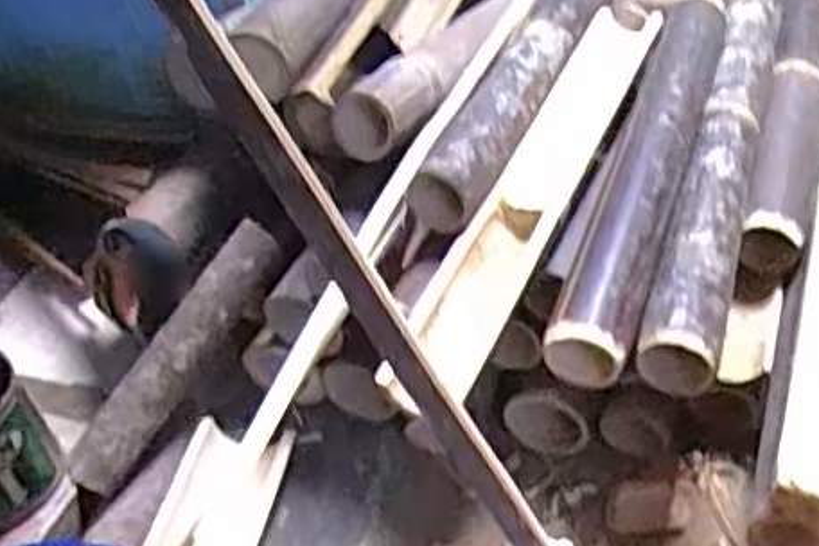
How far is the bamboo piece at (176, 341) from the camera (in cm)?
84.2
